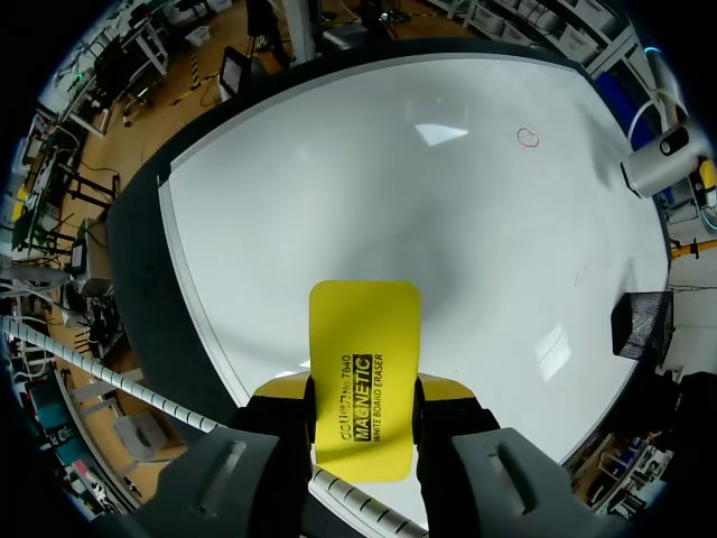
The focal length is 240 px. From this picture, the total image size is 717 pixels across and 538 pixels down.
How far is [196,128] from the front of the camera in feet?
0.590

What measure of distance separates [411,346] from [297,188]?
14.7 centimetres

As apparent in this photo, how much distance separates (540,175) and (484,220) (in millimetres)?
105

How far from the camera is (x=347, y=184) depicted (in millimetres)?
175

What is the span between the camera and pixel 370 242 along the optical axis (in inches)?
6.81

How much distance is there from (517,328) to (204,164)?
1.079 feet

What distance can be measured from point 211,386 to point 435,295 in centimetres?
20.8

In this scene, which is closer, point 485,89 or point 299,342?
point 299,342

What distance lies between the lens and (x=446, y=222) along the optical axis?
17.6 centimetres

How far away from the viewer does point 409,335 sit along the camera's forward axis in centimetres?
9.1

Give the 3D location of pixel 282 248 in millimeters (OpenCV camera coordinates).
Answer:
(-61, -20, 171)

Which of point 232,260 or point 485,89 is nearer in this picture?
point 232,260

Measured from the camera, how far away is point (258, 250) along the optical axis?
170 mm

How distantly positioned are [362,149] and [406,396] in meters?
0.180

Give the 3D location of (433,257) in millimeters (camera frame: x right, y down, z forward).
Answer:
(52, -13, 174)

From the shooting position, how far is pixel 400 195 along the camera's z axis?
0.176m

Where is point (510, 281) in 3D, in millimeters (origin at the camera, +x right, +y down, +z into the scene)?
(125, 7, 174)

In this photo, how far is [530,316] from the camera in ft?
0.568

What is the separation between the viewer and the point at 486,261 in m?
0.175

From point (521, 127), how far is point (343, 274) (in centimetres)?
25.9

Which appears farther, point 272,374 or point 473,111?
point 473,111
